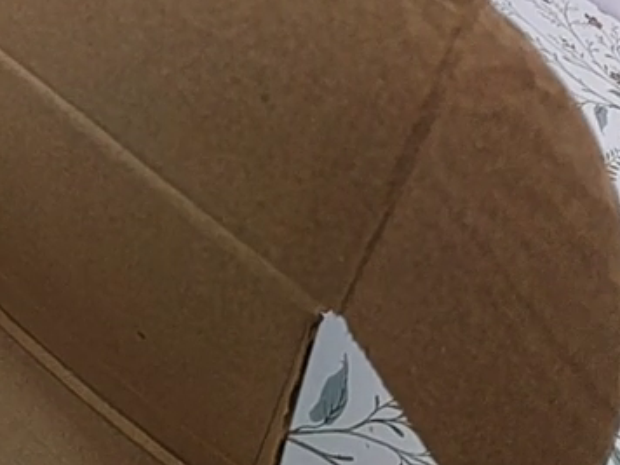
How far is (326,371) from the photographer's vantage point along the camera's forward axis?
0.242m

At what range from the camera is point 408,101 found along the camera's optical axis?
56mm

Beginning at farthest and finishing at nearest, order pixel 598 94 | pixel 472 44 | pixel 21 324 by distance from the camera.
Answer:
1. pixel 598 94
2. pixel 21 324
3. pixel 472 44

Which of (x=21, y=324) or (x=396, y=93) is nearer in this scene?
(x=396, y=93)

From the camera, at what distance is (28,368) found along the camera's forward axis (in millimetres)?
204

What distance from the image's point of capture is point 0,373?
0.200 meters

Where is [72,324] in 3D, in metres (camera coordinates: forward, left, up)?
(0.171, 0.073, -0.029)

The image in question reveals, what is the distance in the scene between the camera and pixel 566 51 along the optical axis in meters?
0.421

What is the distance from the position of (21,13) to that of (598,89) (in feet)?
1.362

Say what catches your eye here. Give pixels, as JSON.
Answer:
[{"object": "lid", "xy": [150, 87]}]

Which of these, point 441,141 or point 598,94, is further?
point 598,94

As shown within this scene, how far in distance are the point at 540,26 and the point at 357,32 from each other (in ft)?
1.445

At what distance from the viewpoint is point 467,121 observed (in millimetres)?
54

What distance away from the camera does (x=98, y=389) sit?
196 millimetres

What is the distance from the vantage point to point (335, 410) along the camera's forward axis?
0.234 meters

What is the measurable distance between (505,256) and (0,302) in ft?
0.668

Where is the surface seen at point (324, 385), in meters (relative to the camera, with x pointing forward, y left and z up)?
(0.238, -0.007, -0.063)
